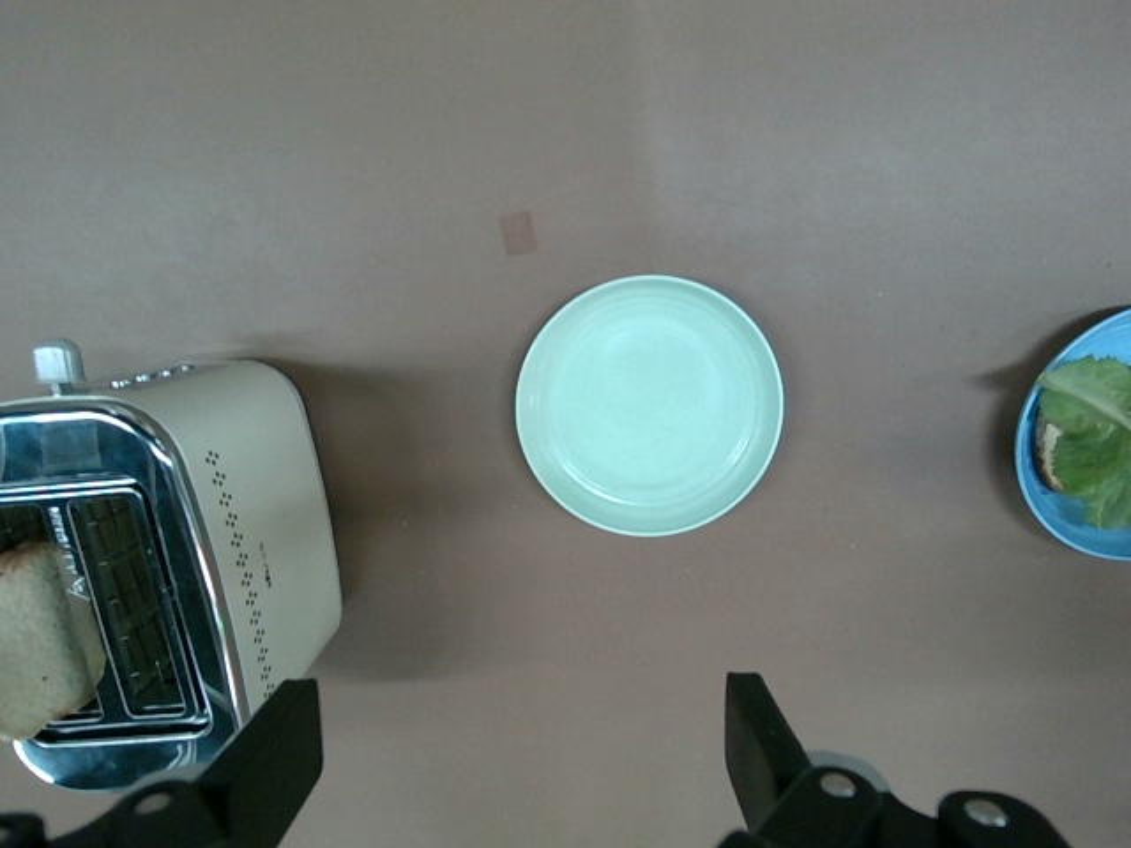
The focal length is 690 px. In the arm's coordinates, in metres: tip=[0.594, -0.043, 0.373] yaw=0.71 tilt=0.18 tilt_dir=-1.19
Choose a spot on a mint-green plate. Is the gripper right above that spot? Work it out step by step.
Mint-green plate: pixel (649, 405)
Spot straight below the gripper: (585, 389)
Gap right in the image ≈ 0.049 m
Gap up in the image ≈ -0.013 m
Image right, in the arm's axes = (cos(yaw), sin(yaw)) = (cos(0.71), sin(0.71)) = (0.758, 0.652)
Image up, in the arm's axes = (-sin(yaw), cos(yaw)) = (-0.652, 0.758)
Move = gap right * image right + gap up * image up = 0.049 * (0.758, 0.652) + (-0.013) * (-0.652, 0.758) = (0.046, 0.022) m
Goal = tip + move = (0.594, -0.043) + (0.046, 0.022) = (0.640, -0.021) m
Distance to move = sqrt(0.046^2 + 0.022^2) = 0.051 m
Lined up (within 0.02 m)? 0.051 >= 0.02, so no
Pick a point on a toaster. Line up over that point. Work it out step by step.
Toaster: pixel (170, 477)
Spot straight below the gripper: (585, 389)
Gap right in the image ≈ -0.222 m
Gap up in the image ≈ -0.014 m
Image right, in the arm's axes = (cos(yaw), sin(yaw)) = (cos(0.71), sin(0.71)) = (0.758, 0.652)
Image up, in the arm's axes = (-sin(yaw), cos(yaw)) = (-0.652, 0.758)
Move = gap right * image right + gap up * image up = -0.222 * (0.758, 0.652) + (-0.014) * (-0.652, 0.758) = (-0.159, -0.155) m
Goal = tip + move = (0.594, -0.043) + (-0.159, -0.155) = (0.435, -0.198) m
Distance to move = sqrt((-0.159)^2 + (-0.155)^2) = 0.222 m
Lined up before the move (within 0.02 m)? 0.222 >= 0.02, so no
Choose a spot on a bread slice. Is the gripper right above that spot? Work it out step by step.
Bread slice: pixel (53, 658)
Spot straight below the gripper: (585, 389)
Gap right in the image ≈ -0.304 m
Gap up in the image ≈ -0.121 m
Image right, in the arm's axes = (cos(yaw), sin(yaw)) = (cos(0.71), sin(0.71)) = (0.758, 0.652)
Image up, in the arm's axes = (-sin(yaw), cos(yaw)) = (-0.652, 0.758)
Move = gap right * image right + gap up * image up = -0.304 * (0.758, 0.652) + (-0.121) * (-0.652, 0.758) = (-0.152, -0.290) m
Goal = tip + move = (0.594, -0.043) + (-0.152, -0.290) = (0.442, -0.333) m
Distance to move = sqrt((-0.152)^2 + (-0.290)^2) = 0.327 m
Lined up (within 0.02 m)? 0.327 >= 0.02, so no
